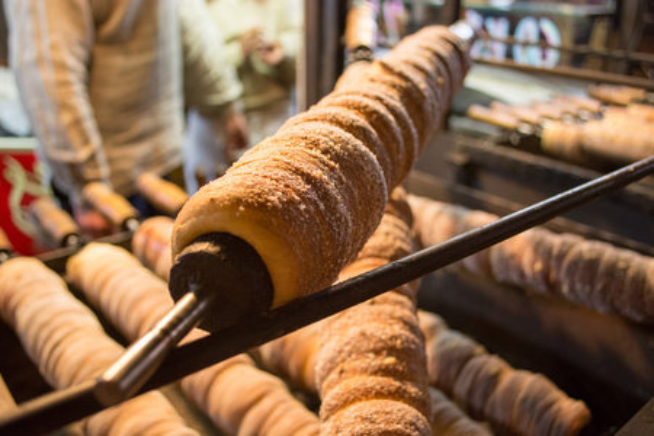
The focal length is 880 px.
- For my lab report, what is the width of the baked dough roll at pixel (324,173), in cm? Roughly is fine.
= 9
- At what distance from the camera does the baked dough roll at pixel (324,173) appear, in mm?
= 594
